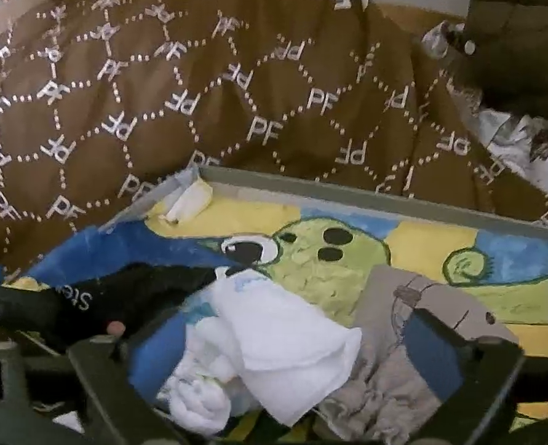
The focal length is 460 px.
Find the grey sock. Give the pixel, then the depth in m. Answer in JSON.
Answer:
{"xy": [387, 379], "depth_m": 0.194}

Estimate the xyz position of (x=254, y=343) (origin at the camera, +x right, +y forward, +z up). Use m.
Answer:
(-0.009, 0.212, -0.057)

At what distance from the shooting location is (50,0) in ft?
1.908

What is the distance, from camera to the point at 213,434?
0.186m

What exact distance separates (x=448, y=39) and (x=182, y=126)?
53.5cm

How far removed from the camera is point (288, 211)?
0.413m

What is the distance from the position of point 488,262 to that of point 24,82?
505 millimetres

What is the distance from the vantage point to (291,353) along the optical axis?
0.666 ft

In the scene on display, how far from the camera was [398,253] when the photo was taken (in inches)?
13.93

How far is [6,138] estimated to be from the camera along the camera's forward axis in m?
0.415

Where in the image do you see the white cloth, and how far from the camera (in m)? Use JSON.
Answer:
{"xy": [283, 341], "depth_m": 0.209}

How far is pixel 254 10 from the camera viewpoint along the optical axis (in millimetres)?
519

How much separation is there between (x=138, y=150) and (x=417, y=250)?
0.949ft

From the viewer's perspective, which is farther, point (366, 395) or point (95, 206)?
point (95, 206)

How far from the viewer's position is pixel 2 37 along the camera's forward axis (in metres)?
0.524

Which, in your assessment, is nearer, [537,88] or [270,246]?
[270,246]

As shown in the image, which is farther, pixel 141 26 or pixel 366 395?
pixel 141 26

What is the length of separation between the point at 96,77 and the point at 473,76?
53.3 centimetres

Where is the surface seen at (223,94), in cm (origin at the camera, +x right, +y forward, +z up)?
(-5.4, 47.1, 13.5)
